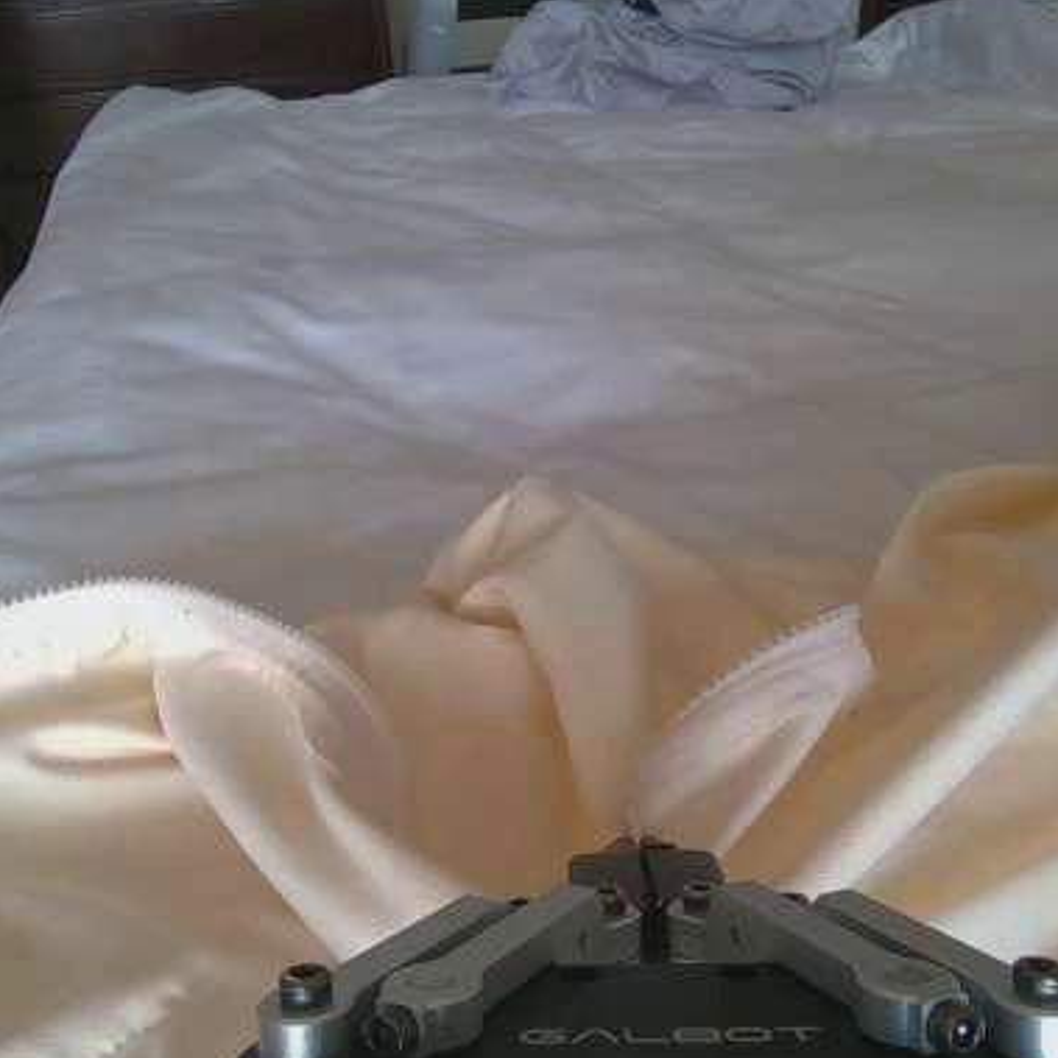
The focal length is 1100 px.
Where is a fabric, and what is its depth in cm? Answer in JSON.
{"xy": [755, 18], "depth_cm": 129.7}
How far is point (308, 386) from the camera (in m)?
0.576
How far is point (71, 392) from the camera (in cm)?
56.3
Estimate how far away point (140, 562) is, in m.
0.420
